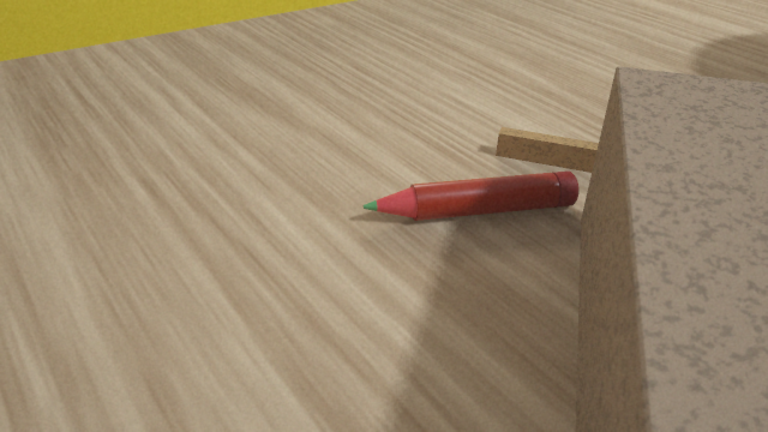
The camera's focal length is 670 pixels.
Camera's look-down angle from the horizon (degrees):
34
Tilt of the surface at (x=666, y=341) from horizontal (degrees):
0
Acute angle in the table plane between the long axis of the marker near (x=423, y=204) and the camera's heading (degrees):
77
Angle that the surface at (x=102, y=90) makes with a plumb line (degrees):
90
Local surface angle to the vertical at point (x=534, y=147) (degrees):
1
